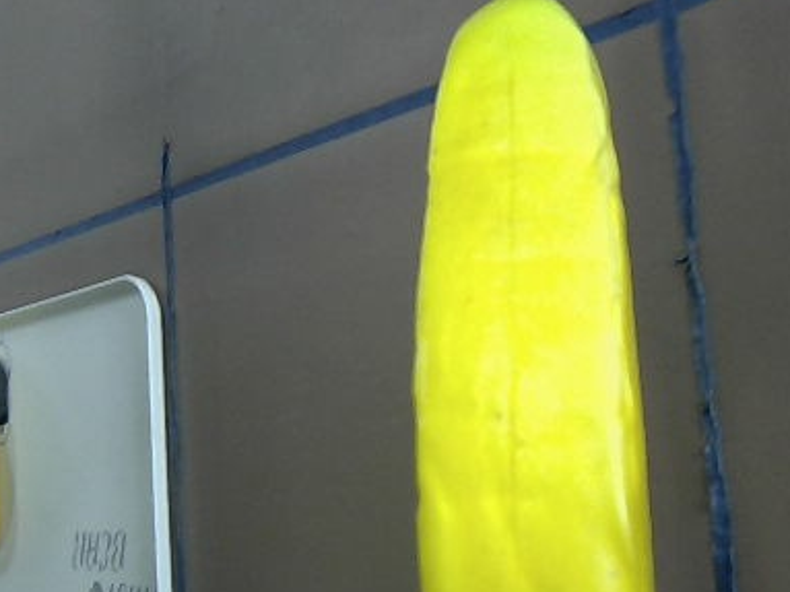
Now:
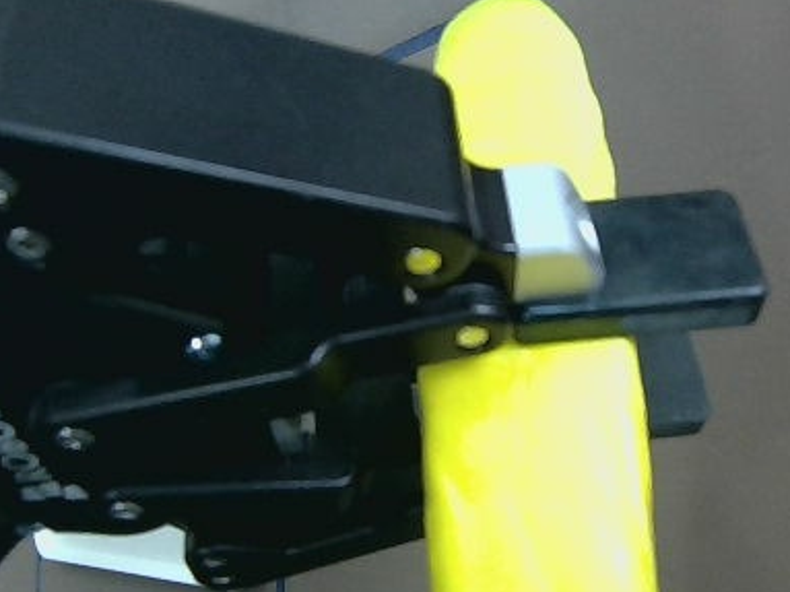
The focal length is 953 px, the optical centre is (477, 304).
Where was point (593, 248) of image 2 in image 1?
moved
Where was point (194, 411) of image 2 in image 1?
moved
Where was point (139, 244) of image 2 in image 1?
moved
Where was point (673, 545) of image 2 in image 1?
out of view
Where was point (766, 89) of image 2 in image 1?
hidden
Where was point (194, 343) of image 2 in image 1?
moved
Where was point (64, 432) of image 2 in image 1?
moved
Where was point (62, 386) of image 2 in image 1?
moved
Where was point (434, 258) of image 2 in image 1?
moved
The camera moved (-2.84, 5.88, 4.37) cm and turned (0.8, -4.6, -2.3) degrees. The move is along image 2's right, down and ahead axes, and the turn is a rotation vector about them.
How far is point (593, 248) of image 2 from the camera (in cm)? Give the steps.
In image 1: it moved, so can't triangulate
Depth by eye ≈ 11.7 cm
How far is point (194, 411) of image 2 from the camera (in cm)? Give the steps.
In image 1: it moved, so can't triangulate
Depth by eye ≈ 11.9 cm
